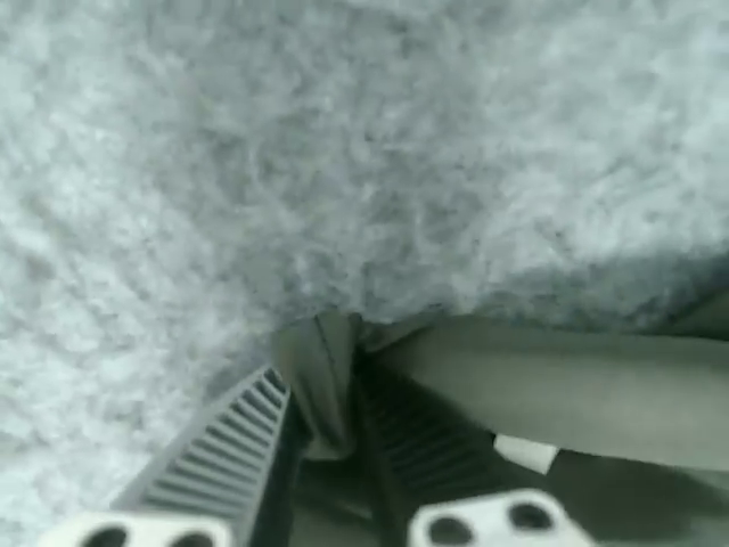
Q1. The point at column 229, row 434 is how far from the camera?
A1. 9.6cm, roughly.

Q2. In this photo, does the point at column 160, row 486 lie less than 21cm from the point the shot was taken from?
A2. yes

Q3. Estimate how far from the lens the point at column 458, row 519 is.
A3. Its depth is about 7.3cm.

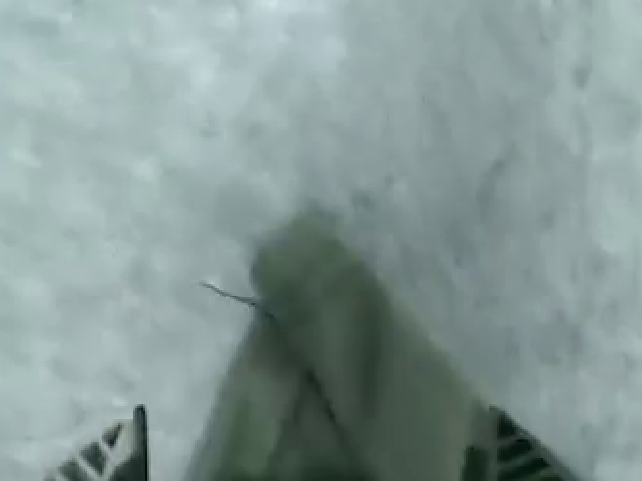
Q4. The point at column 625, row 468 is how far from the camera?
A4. 21.6cm, roughly.

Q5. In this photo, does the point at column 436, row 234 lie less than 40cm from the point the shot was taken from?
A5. yes

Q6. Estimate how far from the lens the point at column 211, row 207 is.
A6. Its depth is about 18.8cm.

